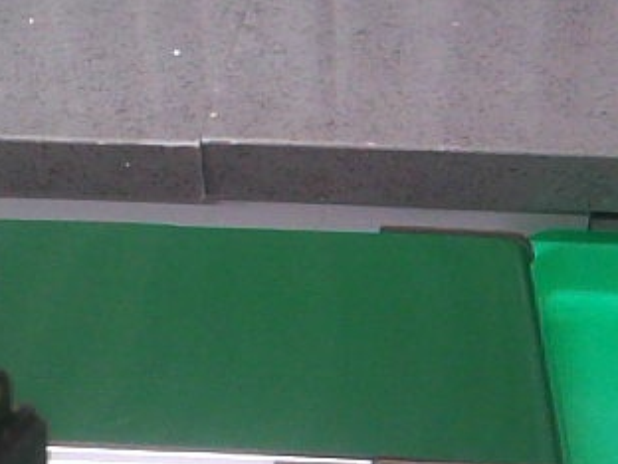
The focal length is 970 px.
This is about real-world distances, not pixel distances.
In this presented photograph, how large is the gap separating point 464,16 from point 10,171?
324 millimetres

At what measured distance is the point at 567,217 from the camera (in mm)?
576

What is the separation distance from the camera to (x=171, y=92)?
59.3cm

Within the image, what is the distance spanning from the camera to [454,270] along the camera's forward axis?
1.610 feet

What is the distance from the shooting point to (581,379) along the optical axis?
52.7 cm

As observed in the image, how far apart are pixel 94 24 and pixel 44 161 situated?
155mm

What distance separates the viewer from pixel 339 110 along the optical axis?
57.3 cm

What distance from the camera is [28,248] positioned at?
1.673 feet

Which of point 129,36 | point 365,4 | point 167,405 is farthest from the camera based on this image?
point 365,4

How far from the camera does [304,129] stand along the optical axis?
1.820 feet

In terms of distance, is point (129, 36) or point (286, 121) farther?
point (129, 36)

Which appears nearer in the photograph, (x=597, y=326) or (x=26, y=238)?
(x=26, y=238)

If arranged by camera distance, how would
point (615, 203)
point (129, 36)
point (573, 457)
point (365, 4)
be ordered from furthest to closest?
1. point (365, 4)
2. point (129, 36)
3. point (615, 203)
4. point (573, 457)

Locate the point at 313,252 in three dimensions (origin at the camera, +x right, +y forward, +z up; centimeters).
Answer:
(0.3, 50.3, -1.1)

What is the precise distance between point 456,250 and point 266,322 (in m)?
0.109

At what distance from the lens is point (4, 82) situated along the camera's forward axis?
0.605m

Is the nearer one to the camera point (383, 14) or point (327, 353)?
point (327, 353)

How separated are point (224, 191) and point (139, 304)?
112mm

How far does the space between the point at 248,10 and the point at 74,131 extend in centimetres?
19.1

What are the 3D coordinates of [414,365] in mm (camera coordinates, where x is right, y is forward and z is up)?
(47, 441, -60)

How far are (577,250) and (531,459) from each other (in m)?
0.198

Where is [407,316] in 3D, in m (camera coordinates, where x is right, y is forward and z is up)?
(0.047, 0.466, -0.040)

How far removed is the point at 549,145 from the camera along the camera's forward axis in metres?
0.537
